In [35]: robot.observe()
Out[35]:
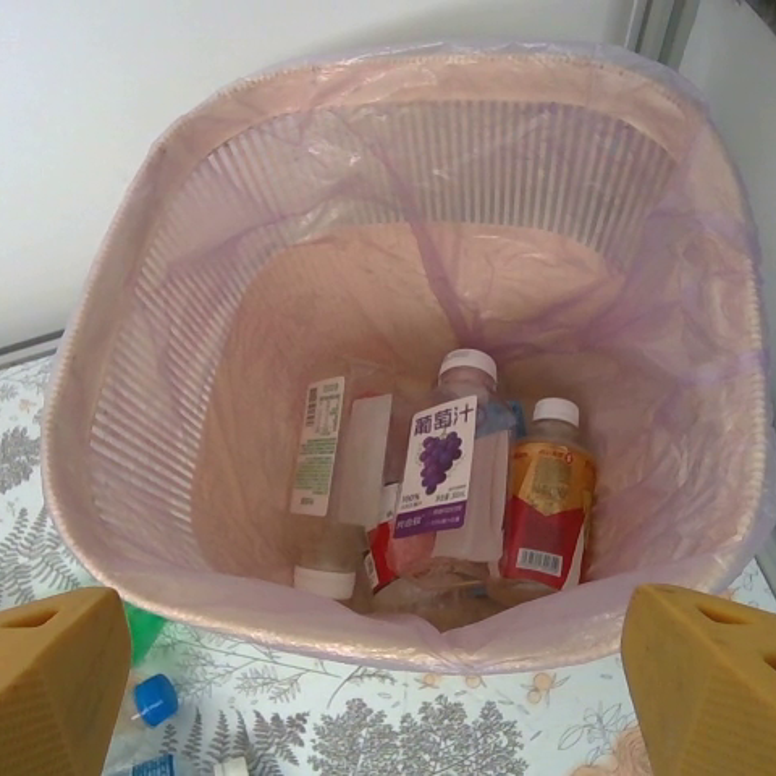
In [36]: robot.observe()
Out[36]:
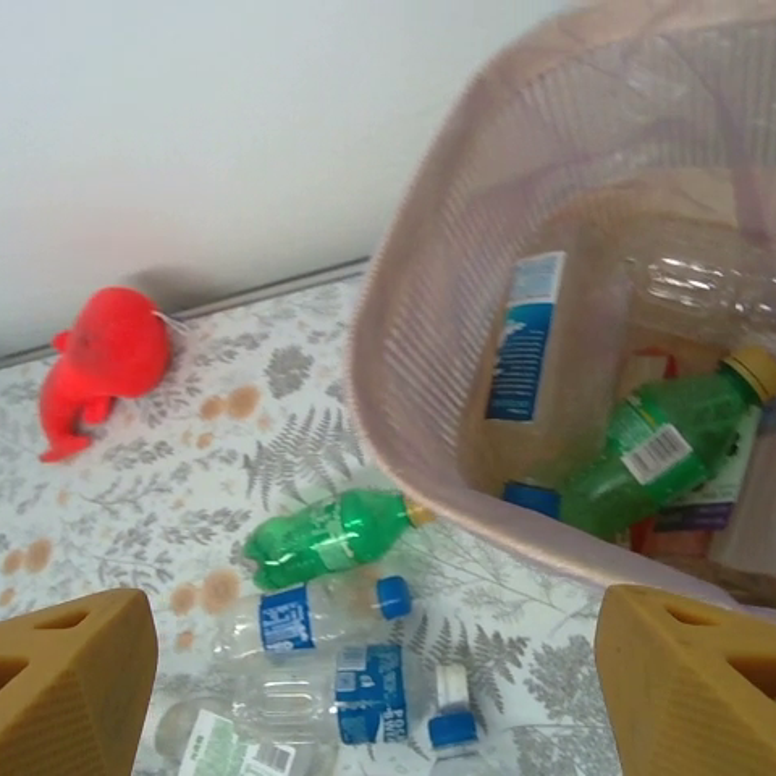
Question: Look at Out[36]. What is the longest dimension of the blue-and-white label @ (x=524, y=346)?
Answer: Approximately 3.5 inches

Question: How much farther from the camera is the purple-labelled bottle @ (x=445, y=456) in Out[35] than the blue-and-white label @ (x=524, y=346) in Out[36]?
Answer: 3.0 inches

